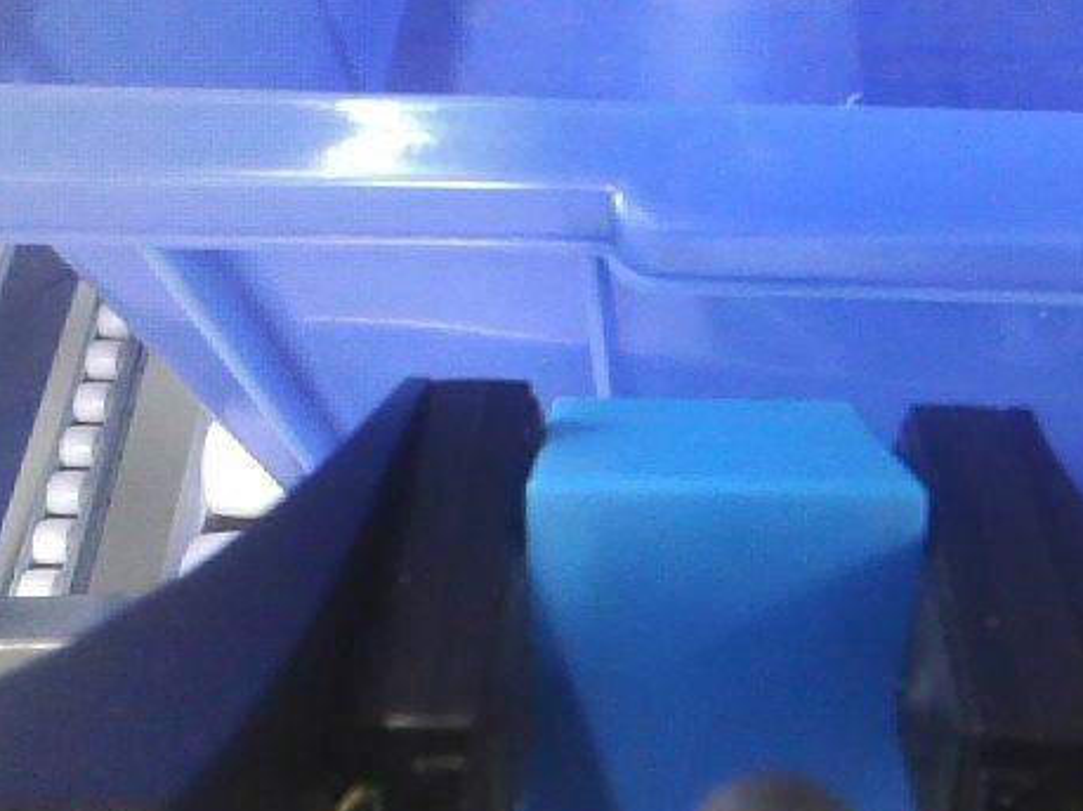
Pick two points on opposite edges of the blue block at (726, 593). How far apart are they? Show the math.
Actual size ≈ 3.5 cm
Edges: (725, 780), (728, 401)
Apparent size = sqrt((728 - 725)^2 + (780 - 401)^2) = 379 px
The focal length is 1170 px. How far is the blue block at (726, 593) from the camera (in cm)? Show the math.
Distance = focal length * actual size / apparent size = 1170 * 3.5 / 379 = 10.8 cm
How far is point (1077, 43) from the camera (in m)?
0.401
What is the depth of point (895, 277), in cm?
16.4
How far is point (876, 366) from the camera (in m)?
0.219
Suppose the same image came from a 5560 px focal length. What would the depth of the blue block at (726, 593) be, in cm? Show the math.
Distance = focal length * actual size / apparent size = 5560 * 3.5 / 379 = 51.3 cm
